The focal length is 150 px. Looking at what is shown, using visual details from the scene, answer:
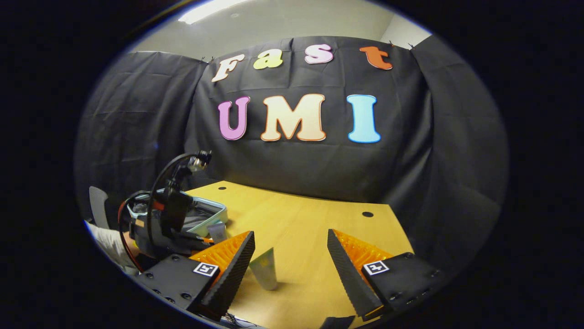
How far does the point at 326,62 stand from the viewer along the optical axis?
0.674m

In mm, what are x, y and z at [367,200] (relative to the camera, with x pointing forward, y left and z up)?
(715, -420, -206)

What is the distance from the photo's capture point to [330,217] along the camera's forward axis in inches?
22.57

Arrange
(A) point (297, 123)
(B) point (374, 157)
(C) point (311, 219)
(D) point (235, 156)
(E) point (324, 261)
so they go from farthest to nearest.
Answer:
1. (D) point (235, 156)
2. (A) point (297, 123)
3. (B) point (374, 157)
4. (C) point (311, 219)
5. (E) point (324, 261)

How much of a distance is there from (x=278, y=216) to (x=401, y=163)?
0.705 meters

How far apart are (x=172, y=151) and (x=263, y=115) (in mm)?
801

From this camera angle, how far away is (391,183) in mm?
672

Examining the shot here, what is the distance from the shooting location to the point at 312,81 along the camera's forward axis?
28.13 inches

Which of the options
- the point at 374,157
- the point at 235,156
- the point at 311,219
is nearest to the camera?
the point at 311,219

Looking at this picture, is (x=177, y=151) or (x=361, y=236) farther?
(x=177, y=151)

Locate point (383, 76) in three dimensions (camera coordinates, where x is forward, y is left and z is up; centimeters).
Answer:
(58.0, -54.5, 62.1)

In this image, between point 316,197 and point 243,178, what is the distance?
48.4cm

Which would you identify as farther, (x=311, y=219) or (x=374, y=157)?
(x=374, y=157)

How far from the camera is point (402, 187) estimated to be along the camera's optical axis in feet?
2.144

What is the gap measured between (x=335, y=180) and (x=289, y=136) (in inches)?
14.41

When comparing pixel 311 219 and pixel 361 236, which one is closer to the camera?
pixel 361 236

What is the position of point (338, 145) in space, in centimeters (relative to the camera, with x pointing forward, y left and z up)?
(71.5, -23.6, 12.9)

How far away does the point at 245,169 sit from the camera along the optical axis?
0.894 metres

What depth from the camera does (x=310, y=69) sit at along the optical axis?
710 millimetres

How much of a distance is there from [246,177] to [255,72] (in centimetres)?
83.3

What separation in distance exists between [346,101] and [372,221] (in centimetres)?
68.5

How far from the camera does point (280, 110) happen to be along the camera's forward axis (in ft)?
2.545

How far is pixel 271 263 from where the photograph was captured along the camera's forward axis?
21.8 centimetres
